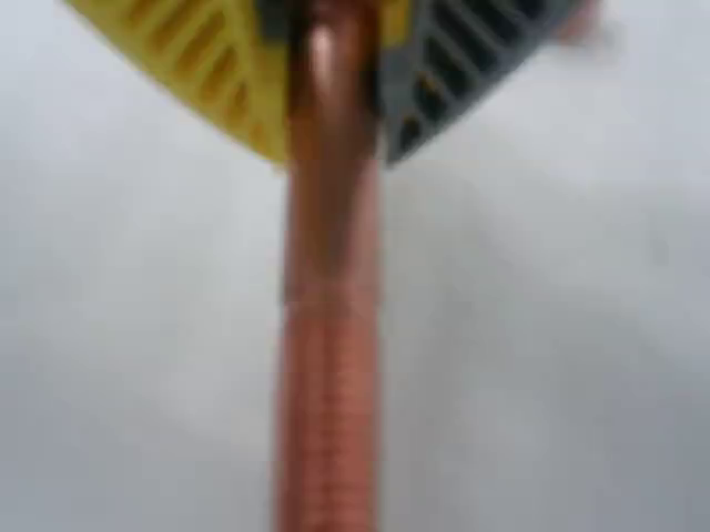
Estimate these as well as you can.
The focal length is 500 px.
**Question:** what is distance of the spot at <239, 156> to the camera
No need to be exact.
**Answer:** 14 centimeters.

